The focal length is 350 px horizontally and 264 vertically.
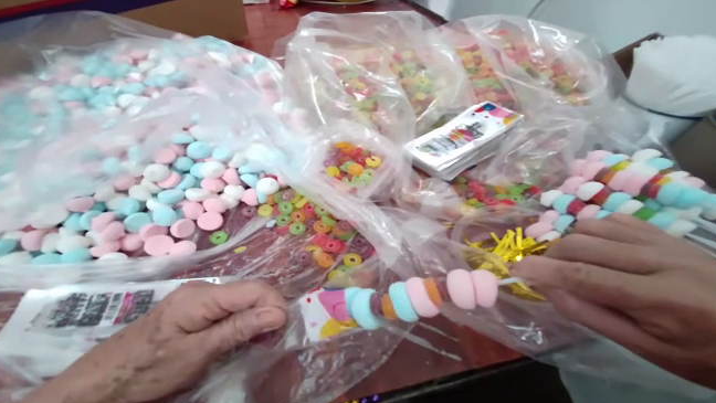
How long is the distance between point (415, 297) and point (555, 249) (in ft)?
0.287

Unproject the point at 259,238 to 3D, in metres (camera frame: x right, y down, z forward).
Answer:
(-0.104, 0.049, 0.371)

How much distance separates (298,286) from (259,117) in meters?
0.250

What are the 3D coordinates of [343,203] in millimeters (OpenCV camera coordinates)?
(-16, 0, 350)

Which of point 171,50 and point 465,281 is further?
point 171,50

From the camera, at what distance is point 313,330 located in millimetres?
233

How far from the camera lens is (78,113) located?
15.16 inches

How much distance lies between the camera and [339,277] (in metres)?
0.331

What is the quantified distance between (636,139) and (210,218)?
1.657ft

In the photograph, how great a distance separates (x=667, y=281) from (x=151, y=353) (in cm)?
26.0

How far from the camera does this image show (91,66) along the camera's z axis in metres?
0.397

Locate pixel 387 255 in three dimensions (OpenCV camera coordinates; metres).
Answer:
(0.024, 0.061, 0.341)

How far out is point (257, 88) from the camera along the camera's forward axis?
433 mm

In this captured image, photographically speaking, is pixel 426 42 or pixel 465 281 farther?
pixel 426 42

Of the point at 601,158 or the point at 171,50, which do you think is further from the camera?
the point at 171,50

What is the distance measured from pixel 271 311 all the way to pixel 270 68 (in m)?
0.435

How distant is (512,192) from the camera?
0.414 meters

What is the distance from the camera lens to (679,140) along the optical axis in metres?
0.422

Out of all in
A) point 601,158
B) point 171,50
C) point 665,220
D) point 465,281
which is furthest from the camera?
point 171,50

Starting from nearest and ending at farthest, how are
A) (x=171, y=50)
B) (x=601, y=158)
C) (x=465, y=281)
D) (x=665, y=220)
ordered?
(x=465, y=281) < (x=665, y=220) < (x=601, y=158) < (x=171, y=50)

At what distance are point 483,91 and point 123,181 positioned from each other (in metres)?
0.495

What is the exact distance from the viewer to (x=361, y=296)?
9.26 inches

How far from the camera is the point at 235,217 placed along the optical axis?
0.382 meters
